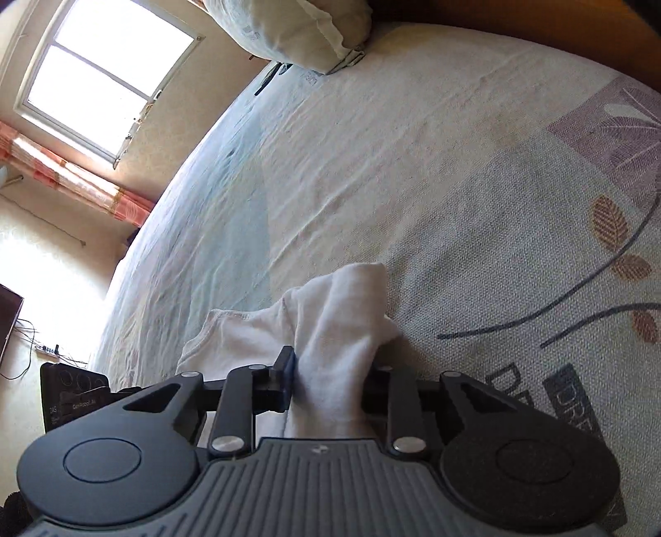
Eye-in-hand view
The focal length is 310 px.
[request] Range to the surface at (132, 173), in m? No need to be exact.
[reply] ~2.23 m
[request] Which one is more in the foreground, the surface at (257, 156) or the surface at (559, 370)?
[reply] the surface at (559, 370)
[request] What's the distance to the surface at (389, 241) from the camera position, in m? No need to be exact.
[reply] ~0.18 m
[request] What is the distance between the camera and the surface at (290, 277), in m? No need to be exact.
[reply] ~0.24 m
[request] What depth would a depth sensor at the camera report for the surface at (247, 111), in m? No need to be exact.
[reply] ~0.74 m
